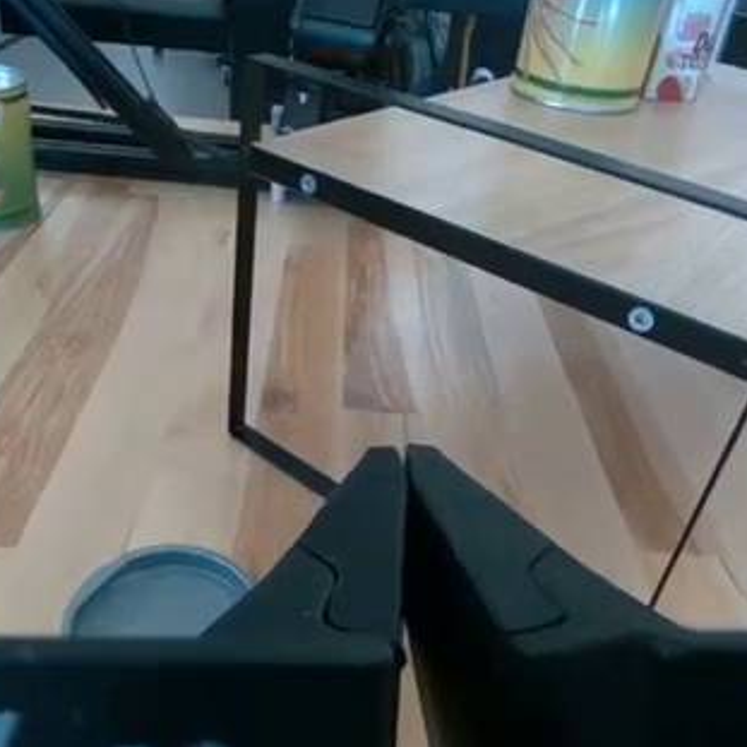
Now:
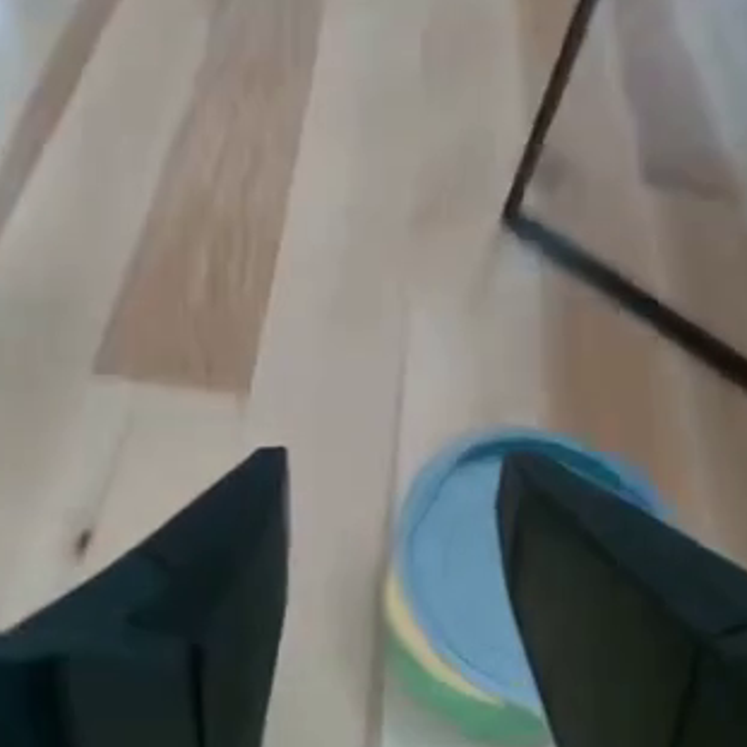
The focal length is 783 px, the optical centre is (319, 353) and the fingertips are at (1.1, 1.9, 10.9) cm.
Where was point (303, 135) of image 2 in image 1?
[98, 379]
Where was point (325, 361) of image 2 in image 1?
[77, 525]
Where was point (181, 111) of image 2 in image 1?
[11, 365]
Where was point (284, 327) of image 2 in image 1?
[53, 504]
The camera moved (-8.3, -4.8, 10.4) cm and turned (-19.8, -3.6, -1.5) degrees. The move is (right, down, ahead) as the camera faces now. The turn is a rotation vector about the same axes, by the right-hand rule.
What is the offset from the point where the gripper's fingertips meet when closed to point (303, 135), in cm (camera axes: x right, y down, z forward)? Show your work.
In image 1: (98, 379)
Lens distortion: small
With the camera's turn undone = (98, 379) rotated by (19.8, 3.6, 1.5) degrees = (144, 96)
Shift in x = 144 - 303 = -159 px
Pixels from centre = 144 - 319 = -175 px
Depth = (focal length * move right - pixels from centre * move ahead) / shift = (783 * (-8.3) - (-175) * 10.4) / (-159) = (-6498.9 - (-1820)) / (-159) = -4678.9 / (-159) = 29.4 cm
Right of the camera = (x - centre x) * depth / focal length = (303 - 319) * 29.4 / 783 = -0.6 cm
Down from the camera = (y - centre y) * depth / focal length = (135 - 353) * 29.4 / 783 = -8.2 cm
From the fingertips = (right, down, depth) - fingertips = (-0.6, -8.2, 29.4) - (1.1, 1.9, 10.9) = (-1.7, -10.1, 18.5) cm
Would the fingertips close on that exact spot? no
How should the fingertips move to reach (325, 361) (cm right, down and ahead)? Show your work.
In image 1: (77, 525)
Lens distortion: small
With the camera's turn undone = (77, 525) rotated by (19.8, 3.6, 1.5) degrees = (132, 245)
Shift in x = 132 - 325 = -193 px
Pixels from centre = 132 - 319 = -187 px
Depth = (focal length * move right - pixels from centre * move ahead) / shift = (783 * (-8.3) - (-187) * 10.4) / (-193) = (-6498.9 - (-1944.8)) / (-193) = -4554.1 / (-193) = 23.6 cm
Right of the camera = (x - centre x) * depth / focal length = (325 - 319) * 23.6 / 783 = 0.2 cm
Down from the camera = (y - centre y) * depth / focal length = (361 - 353) * 23.6 / 783 = 0.2 cm
From the fingertips = (right, down, depth) - fingertips = (0.2, 0.2, 23.6) - (1.1, 1.9, 10.9) = (-0.9, -1.7, 12.7) cm
Would the fingertips close on that exact spot? no
